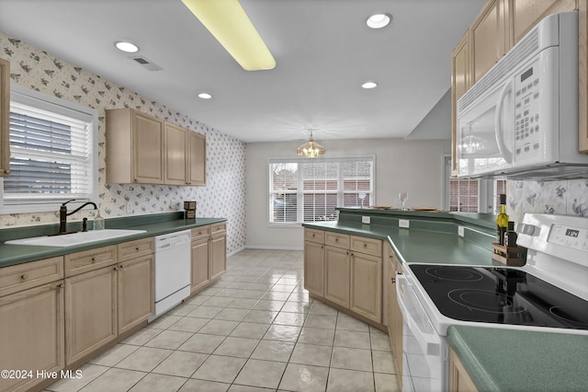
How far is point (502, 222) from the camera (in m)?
1.739
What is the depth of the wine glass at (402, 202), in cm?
360.9
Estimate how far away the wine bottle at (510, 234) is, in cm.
159.9
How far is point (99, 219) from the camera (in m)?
2.905
